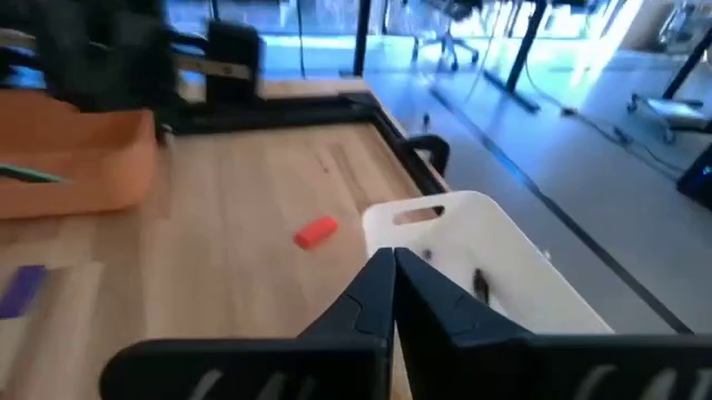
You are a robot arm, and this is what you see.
Prompt: depth of the black pen at (480, 282)
(in cm) A rough figure will do. Number only.
Response: 36

Prompt: Could you estimate how far point (295, 176) is from the camera? (in cm) A rough figure will do. Number only.
Response: 48

Prompt: So how much further back is point (599, 81) than point (387, 142), then? (in cm) A rough figure will do. Number only.
Response: 292

Prompt: Compute the depth of point (387, 188) in camera coordinates. (in cm) A rough figure will do. Number only.
Response: 48

Prompt: Estimate depth: point (613, 23). (in cm) A rough figure will do. Number only.
Response: 374

Prompt: Quick one: depth of point (644, 135)? (in cm) A rough figure will do. Number only.
Response: 271

Prompt: i need the depth for point (483, 100)
(in cm) A rough figure will do. Number only.
Response: 290

